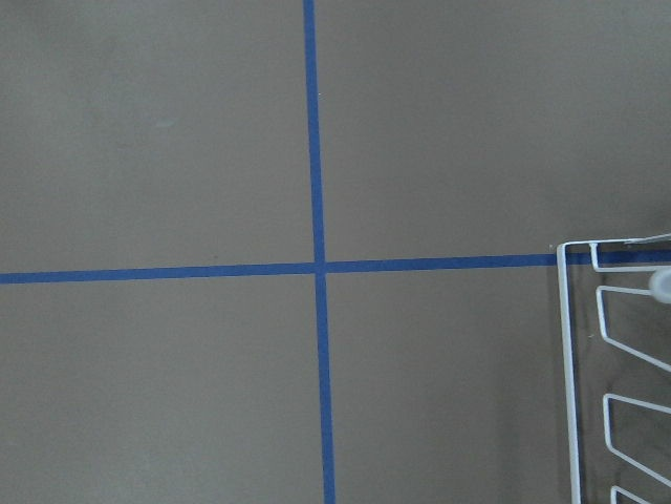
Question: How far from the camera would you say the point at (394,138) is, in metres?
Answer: 0.429 m

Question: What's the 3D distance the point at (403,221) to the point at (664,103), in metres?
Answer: 0.238 m

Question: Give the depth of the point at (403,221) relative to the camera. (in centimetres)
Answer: 42.5 cm

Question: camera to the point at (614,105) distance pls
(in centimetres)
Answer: 41.0 cm

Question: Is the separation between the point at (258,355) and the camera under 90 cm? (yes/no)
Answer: yes

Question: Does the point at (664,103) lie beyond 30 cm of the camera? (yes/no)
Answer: yes

